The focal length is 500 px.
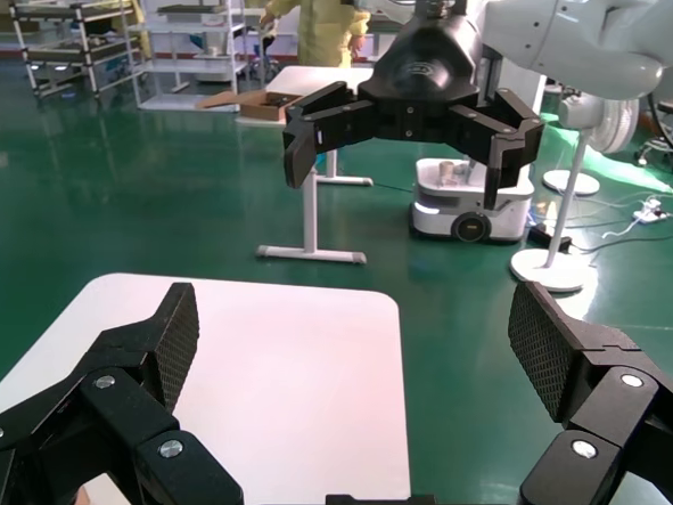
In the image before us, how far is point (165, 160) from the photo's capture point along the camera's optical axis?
4.013 metres

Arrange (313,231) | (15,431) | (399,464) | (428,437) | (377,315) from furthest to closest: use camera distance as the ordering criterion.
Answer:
(313,231) → (428,437) → (377,315) → (399,464) → (15,431)

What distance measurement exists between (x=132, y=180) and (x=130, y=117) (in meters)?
1.568

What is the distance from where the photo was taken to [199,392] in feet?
2.378

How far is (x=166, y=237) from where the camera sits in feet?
9.794

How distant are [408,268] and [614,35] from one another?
6.868 feet

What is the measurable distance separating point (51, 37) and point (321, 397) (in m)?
6.059

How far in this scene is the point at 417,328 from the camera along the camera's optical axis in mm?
2279

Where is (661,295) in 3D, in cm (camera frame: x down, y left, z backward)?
(21.0, -156.8, -240.9)

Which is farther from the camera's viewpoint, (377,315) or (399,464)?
(377,315)

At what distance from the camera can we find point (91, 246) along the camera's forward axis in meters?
2.862

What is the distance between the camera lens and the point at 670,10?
0.626 m

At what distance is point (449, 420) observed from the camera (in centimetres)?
182.4

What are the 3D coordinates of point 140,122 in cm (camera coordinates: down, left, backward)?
(-125.9, 190.2, -478.5)

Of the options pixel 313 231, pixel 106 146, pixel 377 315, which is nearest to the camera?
pixel 377 315

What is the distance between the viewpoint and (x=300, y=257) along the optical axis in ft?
9.258

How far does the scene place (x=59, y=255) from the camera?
9.028 feet

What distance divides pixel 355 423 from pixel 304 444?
0.080 metres

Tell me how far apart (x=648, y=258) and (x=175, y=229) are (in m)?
2.723

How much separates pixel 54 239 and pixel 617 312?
10.027ft

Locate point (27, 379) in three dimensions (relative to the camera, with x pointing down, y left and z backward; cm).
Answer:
(19.3, 47.1, -73.5)
